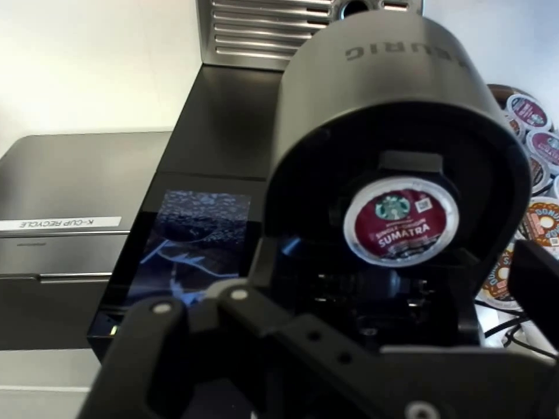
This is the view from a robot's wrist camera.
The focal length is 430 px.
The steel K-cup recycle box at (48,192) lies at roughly 45.0 centimeters from the camera.
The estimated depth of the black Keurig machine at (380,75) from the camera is 16.7 centimeters.
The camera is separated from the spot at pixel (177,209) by 27.6 centimeters.
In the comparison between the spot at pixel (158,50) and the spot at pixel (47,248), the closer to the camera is the spot at pixel (47,248).
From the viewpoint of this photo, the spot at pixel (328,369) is 8.1 centimeters away.
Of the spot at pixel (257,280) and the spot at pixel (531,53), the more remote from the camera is the spot at pixel (531,53).
